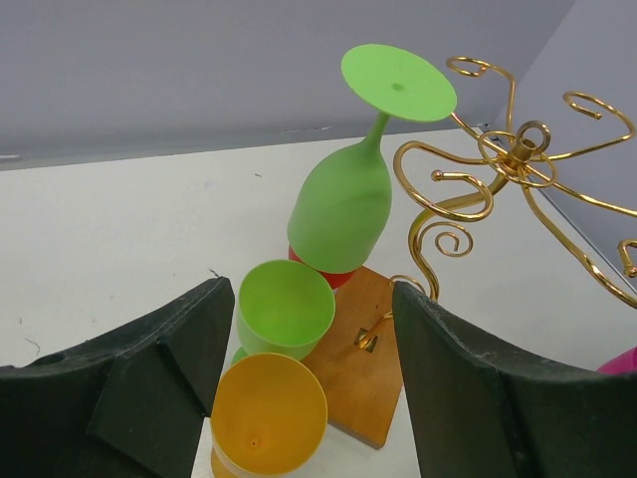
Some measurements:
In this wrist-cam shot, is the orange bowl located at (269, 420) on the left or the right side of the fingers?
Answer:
The answer is left.
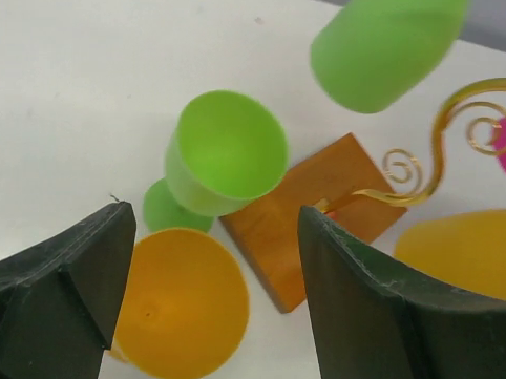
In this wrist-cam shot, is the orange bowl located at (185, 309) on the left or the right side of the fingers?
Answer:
The answer is left.
